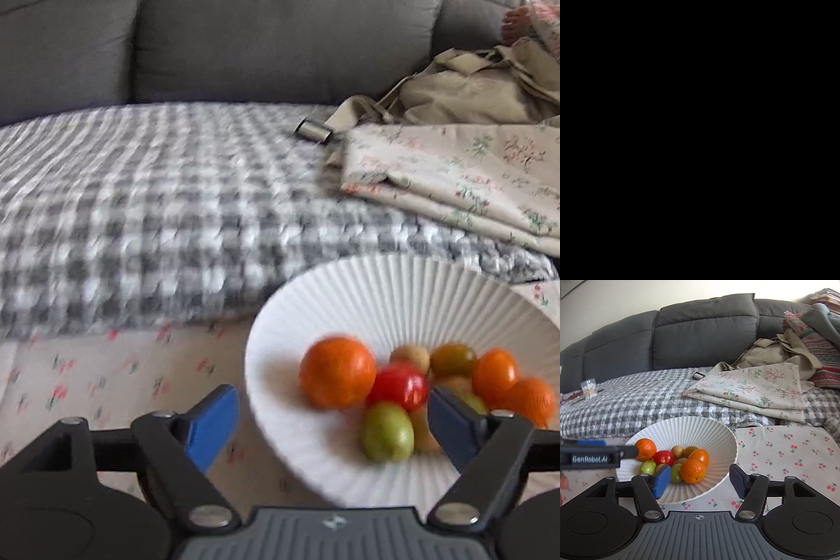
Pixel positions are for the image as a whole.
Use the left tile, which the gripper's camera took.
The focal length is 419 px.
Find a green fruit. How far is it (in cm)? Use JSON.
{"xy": [387, 431], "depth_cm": 20.0}
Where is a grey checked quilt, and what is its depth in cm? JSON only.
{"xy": [114, 231], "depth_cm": 29.7}
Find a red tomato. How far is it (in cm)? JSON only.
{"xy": [398, 386], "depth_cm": 23.1}
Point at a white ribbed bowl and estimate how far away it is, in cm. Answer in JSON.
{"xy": [451, 287], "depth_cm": 31.1}
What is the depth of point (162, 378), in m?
0.259
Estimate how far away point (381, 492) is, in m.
0.184
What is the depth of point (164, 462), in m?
0.076
